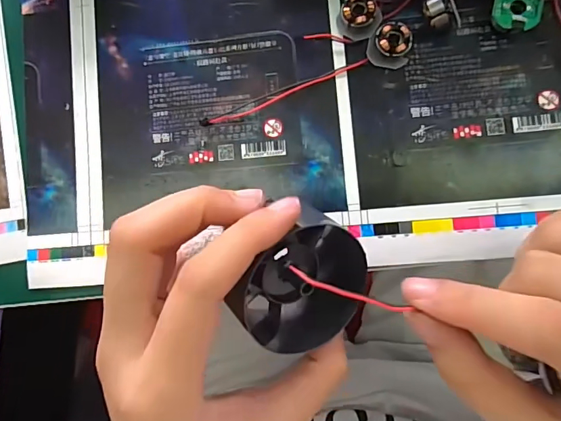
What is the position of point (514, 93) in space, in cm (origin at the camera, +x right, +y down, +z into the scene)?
(10.9, -5.5, 20.6)

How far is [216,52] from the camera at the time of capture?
217mm

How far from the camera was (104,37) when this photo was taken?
0.221 meters

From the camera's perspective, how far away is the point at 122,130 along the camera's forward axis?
0.726 ft

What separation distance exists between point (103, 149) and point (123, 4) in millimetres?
78

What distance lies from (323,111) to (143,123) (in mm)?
91

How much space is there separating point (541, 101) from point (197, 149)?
16.4cm

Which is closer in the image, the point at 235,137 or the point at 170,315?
the point at 170,315

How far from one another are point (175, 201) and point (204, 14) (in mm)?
120

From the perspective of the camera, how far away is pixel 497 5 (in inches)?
7.70

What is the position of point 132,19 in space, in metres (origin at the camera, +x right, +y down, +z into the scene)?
(-0.078, -0.100, 0.220)

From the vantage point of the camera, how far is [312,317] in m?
0.190

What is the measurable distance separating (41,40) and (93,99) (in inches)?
1.72

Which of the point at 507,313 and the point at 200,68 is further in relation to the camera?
the point at 200,68

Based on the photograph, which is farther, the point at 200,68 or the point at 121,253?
the point at 200,68

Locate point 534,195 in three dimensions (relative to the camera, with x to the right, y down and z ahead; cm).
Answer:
(11.5, -0.8, 20.5)

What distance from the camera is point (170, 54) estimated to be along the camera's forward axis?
0.218 meters

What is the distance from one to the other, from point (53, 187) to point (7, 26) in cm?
9.2

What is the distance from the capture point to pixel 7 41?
0.225 meters

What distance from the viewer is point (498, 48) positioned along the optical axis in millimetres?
207

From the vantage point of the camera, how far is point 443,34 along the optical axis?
210 mm
